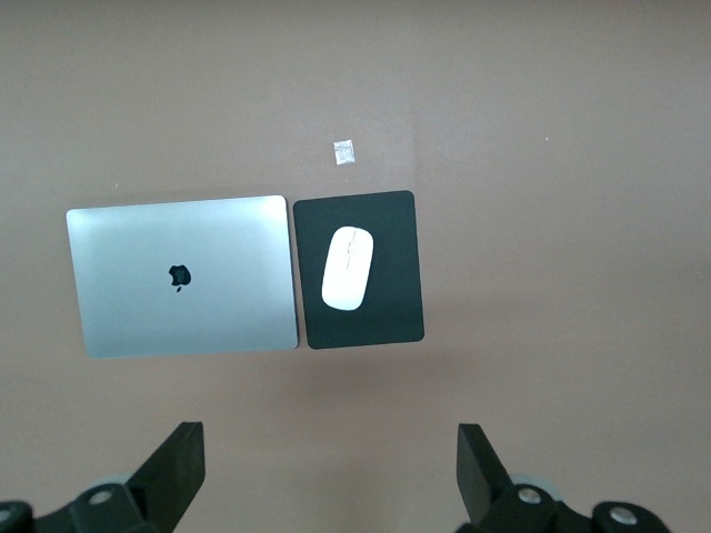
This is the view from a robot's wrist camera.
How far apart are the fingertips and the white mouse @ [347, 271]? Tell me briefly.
The gap from the gripper tips to the white mouse @ [347, 271] is around 41.8 centimetres.

